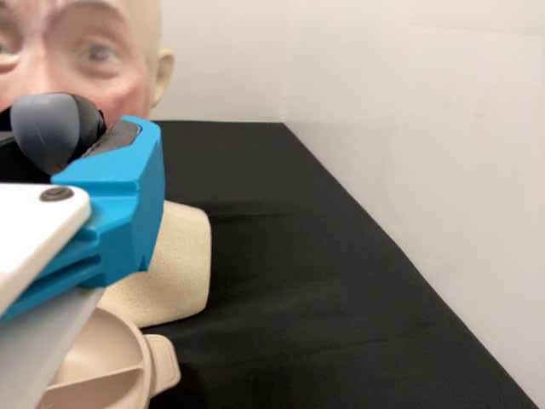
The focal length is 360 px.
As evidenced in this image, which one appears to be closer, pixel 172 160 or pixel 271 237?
pixel 271 237

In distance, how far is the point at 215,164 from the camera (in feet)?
2.286

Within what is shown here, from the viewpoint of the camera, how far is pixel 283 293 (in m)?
0.403

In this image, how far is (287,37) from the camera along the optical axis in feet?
2.905

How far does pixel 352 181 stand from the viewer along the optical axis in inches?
24.23

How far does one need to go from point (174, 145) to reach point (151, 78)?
0.509m

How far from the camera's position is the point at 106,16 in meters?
0.213

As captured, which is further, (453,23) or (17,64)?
(453,23)

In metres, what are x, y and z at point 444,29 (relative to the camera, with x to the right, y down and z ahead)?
(0.181, -0.185, 0.403)

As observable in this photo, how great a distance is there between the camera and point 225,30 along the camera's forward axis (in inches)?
33.99

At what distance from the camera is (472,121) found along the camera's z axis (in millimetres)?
374

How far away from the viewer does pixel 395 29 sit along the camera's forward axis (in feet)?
1.593

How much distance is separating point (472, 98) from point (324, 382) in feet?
1.007

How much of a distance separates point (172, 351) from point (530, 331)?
30.7 centimetres

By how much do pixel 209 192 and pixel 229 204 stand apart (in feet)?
0.165

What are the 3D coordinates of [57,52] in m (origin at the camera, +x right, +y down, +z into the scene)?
(-0.122, -0.082, 0.206)

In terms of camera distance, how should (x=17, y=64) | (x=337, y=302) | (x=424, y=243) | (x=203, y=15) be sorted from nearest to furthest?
(x=17, y=64), (x=337, y=302), (x=424, y=243), (x=203, y=15)

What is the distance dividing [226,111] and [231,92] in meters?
0.049

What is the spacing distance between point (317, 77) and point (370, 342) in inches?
21.49

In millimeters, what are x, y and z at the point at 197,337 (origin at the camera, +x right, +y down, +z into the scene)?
(-75, 130, 344)

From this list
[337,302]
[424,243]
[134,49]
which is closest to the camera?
[134,49]

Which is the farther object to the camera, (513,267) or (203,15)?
(203,15)

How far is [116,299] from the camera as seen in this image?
0.337 m
